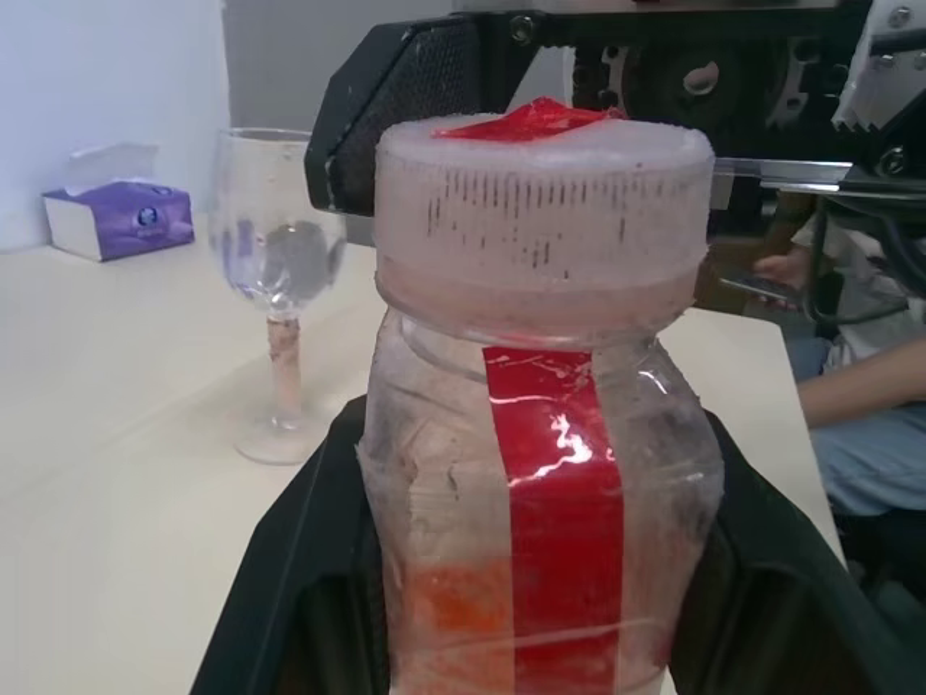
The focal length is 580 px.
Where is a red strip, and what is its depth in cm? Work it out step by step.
Pixel: (557, 455)
Endpoints: (511, 524), (622, 514)
Size in pixels = sqrt((622 - 511)^2 + (524 - 514)^2) = 111 px
Actual size: about 1.1 cm
Depth = focal length * actual size / size in pixels = 580 * 1.1 / 111 = 5.7 cm
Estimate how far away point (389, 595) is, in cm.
6.5
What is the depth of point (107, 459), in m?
0.313
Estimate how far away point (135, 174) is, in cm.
64.2
